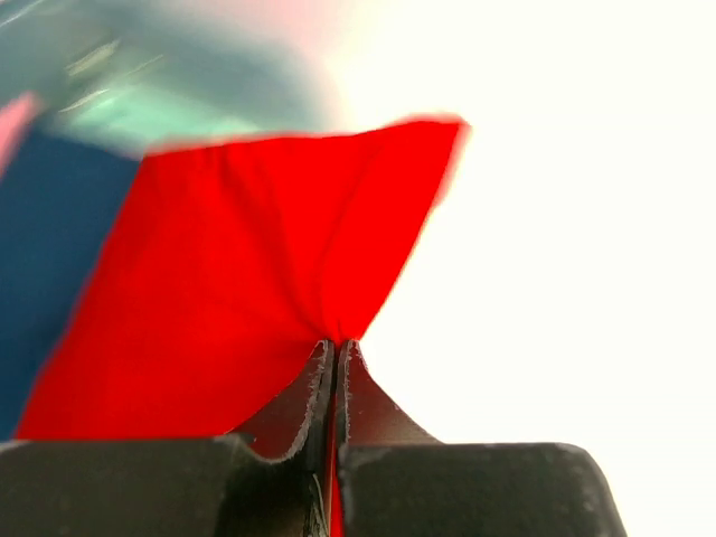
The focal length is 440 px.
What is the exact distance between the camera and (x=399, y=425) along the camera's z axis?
0.261 feet

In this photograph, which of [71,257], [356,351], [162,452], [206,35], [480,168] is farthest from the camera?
[480,168]

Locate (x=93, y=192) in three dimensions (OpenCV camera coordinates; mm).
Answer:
(-215, -63, 341)

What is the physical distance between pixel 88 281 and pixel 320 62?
252 millimetres

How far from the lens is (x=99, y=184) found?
34.4cm

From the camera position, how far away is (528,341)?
1.602ft

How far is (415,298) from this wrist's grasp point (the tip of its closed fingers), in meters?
0.310

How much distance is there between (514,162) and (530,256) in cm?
14.1

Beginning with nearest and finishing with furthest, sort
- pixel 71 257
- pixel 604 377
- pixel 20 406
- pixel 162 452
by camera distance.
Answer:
pixel 162 452 → pixel 20 406 → pixel 71 257 → pixel 604 377

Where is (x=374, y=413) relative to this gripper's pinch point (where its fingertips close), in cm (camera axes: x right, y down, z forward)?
(1.0, 0.3, -6.4)

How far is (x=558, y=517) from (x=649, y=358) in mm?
544

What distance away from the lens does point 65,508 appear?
0.030 m

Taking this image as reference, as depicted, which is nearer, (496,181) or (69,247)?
(69,247)

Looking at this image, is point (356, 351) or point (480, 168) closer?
point (356, 351)

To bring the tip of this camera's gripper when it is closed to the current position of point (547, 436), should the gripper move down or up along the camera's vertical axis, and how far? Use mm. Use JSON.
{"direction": "down", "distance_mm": 152}

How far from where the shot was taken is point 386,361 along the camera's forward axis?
1.400 feet

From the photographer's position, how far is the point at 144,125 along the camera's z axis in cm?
38.8

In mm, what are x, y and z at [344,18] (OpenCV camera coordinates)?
(-17, -207, 353)

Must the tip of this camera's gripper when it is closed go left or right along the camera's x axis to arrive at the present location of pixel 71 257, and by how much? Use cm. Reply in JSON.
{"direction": "left", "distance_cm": 21.2}

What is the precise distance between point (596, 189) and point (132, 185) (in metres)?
0.402

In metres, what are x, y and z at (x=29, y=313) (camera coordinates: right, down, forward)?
(-0.239, 0.030, 0.306)

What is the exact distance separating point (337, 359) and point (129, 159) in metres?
0.319

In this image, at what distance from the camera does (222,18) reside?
1.190 ft

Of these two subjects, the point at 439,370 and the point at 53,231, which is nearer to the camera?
the point at 53,231

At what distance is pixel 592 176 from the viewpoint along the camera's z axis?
1.299 feet

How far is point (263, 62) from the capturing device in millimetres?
380

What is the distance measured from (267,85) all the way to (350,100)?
0.253ft
